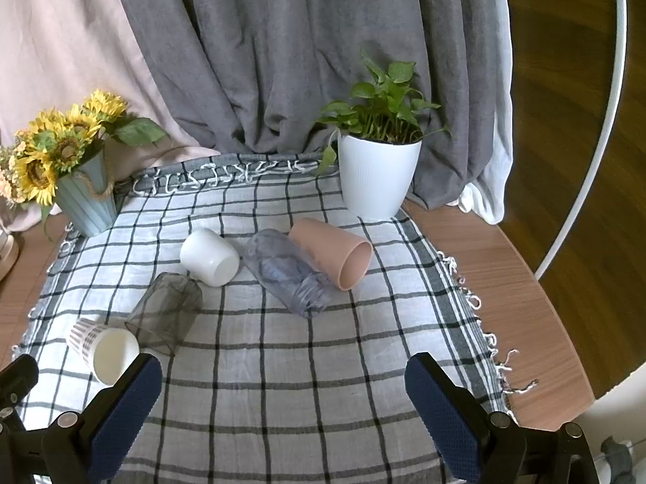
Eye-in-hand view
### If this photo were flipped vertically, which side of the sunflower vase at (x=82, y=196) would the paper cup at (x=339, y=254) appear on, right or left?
Right

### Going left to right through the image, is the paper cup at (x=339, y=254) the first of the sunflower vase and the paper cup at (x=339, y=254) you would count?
No

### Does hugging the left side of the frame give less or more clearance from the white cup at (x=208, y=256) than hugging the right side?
Less

